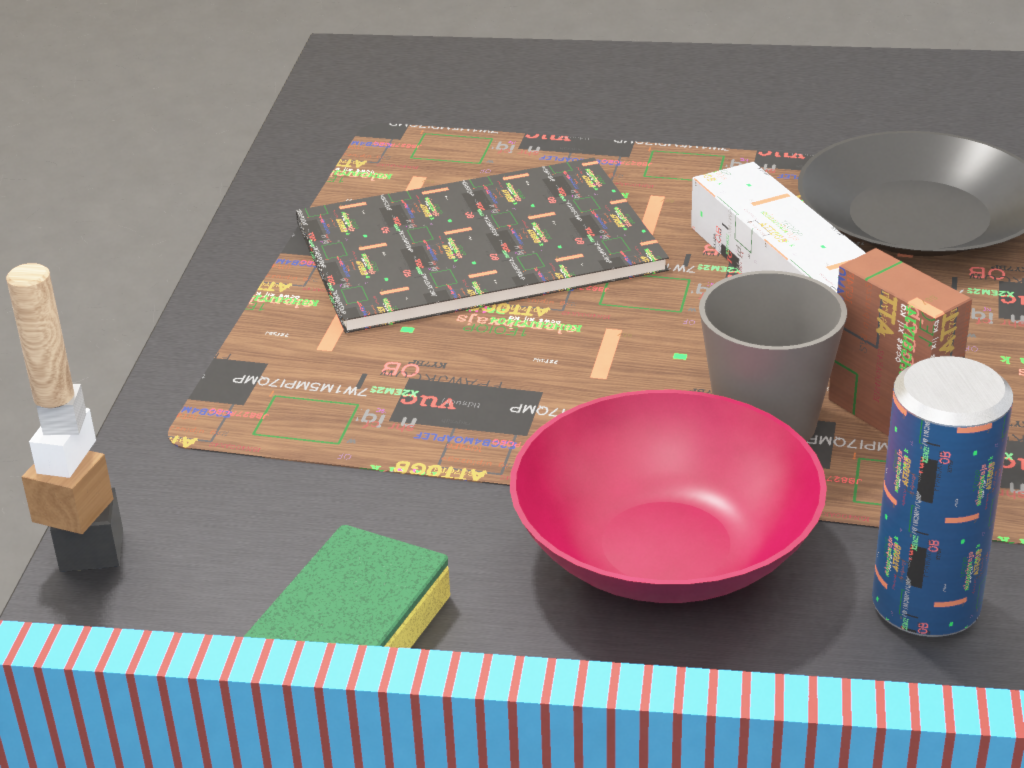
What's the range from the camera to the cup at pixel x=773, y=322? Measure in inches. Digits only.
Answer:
40.5
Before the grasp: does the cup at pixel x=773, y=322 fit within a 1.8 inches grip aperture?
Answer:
No.
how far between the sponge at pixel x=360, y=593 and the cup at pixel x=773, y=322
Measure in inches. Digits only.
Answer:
11.7
